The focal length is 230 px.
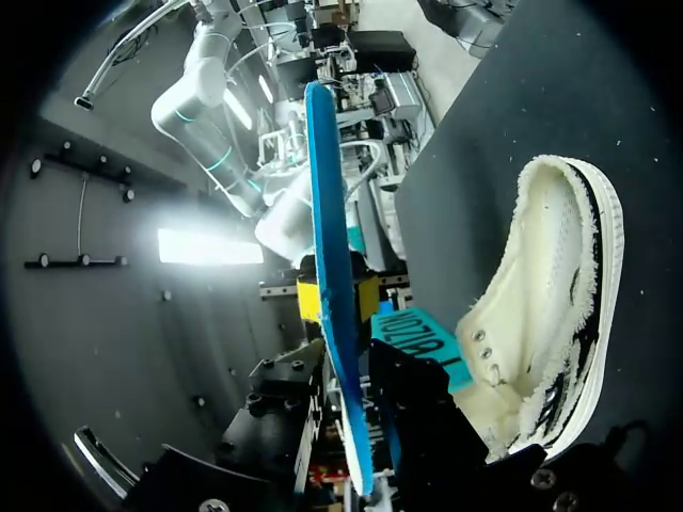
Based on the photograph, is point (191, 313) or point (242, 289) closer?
point (191, 313)

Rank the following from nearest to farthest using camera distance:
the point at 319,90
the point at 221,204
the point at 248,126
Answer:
the point at 319,90 → the point at 221,204 → the point at 248,126

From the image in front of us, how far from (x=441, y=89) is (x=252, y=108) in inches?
173.16

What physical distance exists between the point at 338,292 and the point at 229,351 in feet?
13.058

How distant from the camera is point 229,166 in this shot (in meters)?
0.517

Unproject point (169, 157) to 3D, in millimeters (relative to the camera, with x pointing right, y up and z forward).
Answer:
(-2270, 1337, 1935)

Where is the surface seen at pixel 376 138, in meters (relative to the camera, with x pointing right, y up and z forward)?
(0.298, 1.350, 2.165)

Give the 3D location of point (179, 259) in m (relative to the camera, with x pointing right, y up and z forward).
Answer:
(-1.582, 0.030, 1.684)

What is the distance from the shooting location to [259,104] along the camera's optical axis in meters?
3.996

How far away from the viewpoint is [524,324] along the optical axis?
5.38 inches

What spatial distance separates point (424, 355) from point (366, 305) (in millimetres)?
279

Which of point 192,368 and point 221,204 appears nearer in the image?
point 192,368

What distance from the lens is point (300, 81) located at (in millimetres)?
1571

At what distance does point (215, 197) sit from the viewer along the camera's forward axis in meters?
3.075

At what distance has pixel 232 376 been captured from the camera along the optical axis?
3073mm

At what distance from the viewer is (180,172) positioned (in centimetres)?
221.1

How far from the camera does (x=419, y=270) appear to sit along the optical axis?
1.843ft

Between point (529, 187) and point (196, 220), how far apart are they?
11.298 ft

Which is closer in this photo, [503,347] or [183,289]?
[503,347]

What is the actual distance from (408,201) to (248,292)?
4.208 m

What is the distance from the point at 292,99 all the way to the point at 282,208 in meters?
2.187

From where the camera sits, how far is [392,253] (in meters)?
1.276

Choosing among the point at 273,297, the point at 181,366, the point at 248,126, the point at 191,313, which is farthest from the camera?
the point at 248,126
